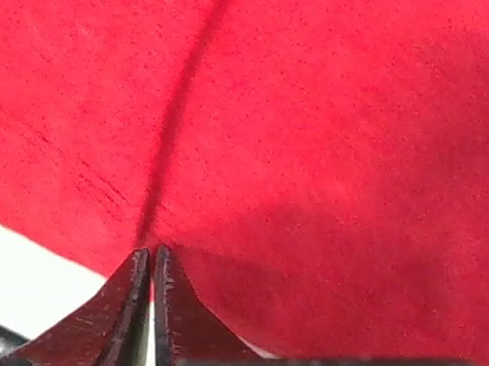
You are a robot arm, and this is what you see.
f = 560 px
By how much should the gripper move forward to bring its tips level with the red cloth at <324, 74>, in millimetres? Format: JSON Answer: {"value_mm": 26}
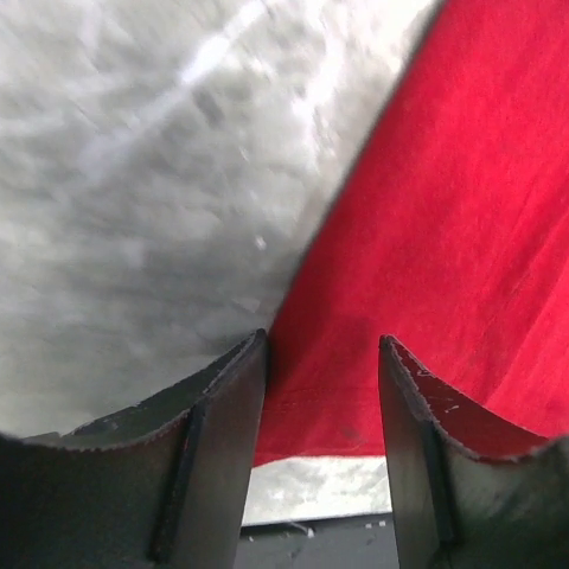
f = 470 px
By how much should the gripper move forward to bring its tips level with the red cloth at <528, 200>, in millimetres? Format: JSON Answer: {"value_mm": 62}
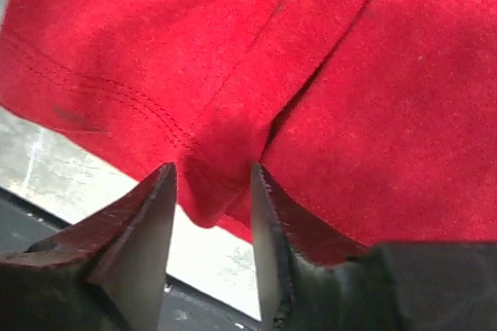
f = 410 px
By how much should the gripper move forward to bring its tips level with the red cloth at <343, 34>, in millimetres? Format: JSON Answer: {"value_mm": 29}
